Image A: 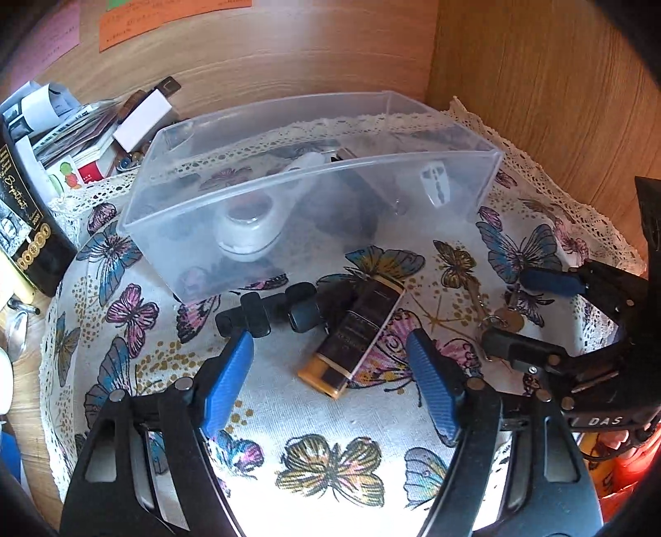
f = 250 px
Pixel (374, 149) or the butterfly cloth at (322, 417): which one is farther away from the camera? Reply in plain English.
The farther one is pixel (374, 149).

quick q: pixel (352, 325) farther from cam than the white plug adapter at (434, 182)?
No

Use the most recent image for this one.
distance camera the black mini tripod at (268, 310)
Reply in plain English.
About 132 mm.

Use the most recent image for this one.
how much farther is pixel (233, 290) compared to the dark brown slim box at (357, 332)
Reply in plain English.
26 mm farther.

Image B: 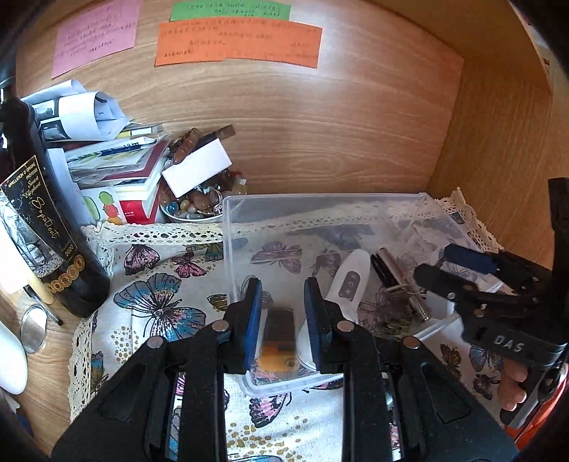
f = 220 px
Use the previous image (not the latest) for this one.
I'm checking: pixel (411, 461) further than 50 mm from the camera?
Yes

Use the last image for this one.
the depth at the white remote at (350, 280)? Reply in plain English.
I'd estimate 195 mm.

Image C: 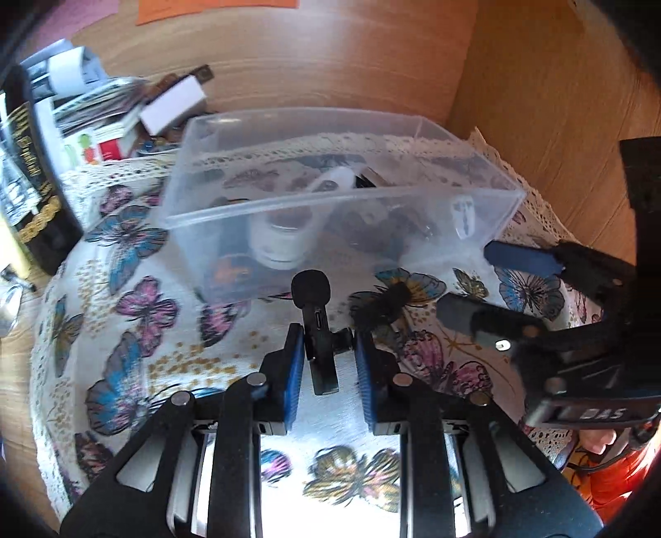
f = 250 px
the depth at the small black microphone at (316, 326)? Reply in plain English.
Approximately 116 mm.

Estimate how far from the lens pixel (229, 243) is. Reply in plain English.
That's 109 mm.

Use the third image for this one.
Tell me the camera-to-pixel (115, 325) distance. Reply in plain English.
Around 118 mm.

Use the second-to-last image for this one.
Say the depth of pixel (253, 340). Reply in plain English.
I'd say 80 mm.

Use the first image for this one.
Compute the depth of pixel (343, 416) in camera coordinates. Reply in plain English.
I'd say 109 mm.

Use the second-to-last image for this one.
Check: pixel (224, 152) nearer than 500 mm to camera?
Yes

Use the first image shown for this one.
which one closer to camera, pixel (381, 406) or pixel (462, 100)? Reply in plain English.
Pixel (381, 406) is nearer.

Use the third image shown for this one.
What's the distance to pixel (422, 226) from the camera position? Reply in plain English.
That's 153 mm.

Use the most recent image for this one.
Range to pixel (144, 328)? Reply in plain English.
Around 123 mm.

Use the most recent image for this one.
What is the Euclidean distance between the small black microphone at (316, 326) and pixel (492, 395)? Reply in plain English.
Around 125 mm.

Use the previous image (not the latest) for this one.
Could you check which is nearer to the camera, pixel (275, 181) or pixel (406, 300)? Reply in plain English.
Should be pixel (406, 300).

